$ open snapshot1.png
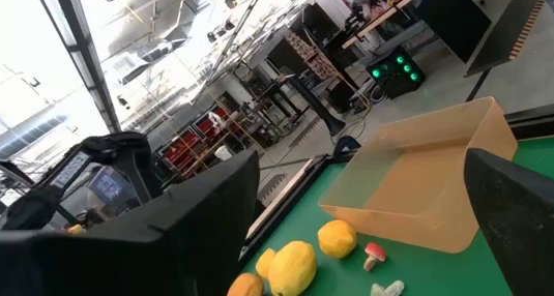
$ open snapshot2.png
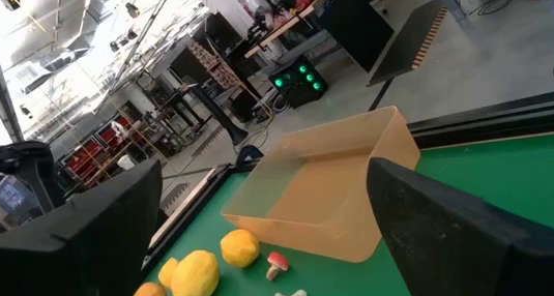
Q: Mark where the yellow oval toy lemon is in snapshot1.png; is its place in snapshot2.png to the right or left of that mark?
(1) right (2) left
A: (2) left
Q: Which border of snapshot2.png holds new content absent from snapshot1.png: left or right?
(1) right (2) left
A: (1) right
